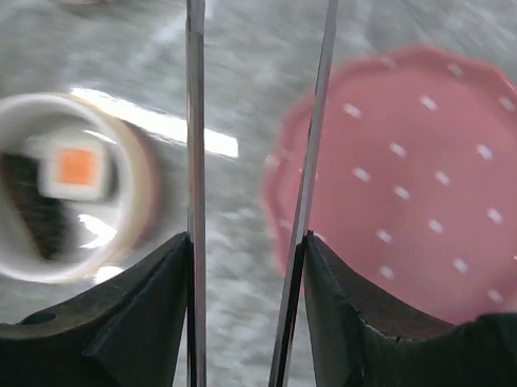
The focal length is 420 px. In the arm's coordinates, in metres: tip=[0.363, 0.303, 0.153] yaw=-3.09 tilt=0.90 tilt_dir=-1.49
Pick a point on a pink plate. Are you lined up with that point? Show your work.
Pink plate: pixel (421, 175)
Spot straight below the gripper: (263, 223)
Gap right in the picture: about 0.107 m
Gap up in the picture: about 0.034 m
Picture right, in the arm's axes = (cos(yaw), sin(yaw)) = (cos(-3.09), sin(-3.09)) = (-0.999, -0.052)
Picture up, in the arm's axes = (-sin(yaw), cos(yaw)) = (0.052, -0.999)
Move = gap right * picture right + gap up * picture up = 0.107 * (-0.999, -0.052) + 0.034 * (0.052, -0.999) = (-0.105, -0.040) m
New position = tip + move = (0.363, 0.303) + (-0.105, -0.040) = (0.258, 0.263) m
Length of the move = sqrt((-0.105)^2 + (-0.040)^2) = 0.112 m
Lined up (within 0.02 m)? 0.112 >= 0.02, so no
